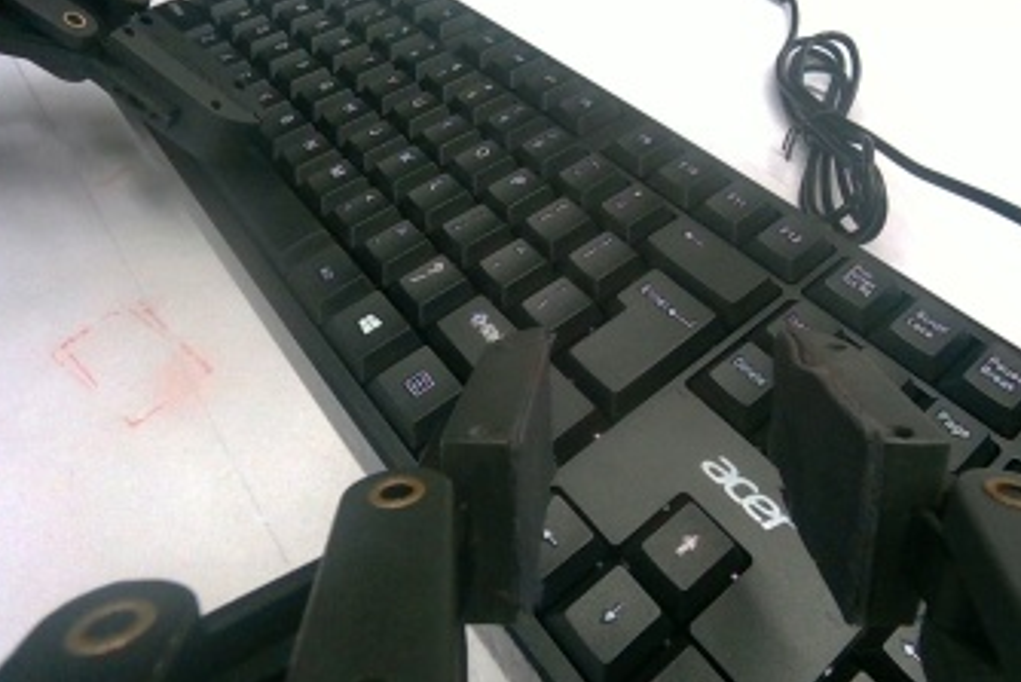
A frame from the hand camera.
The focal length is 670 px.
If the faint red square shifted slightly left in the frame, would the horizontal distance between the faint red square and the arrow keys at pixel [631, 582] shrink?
no

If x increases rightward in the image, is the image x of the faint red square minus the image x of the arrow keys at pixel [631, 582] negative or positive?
negative

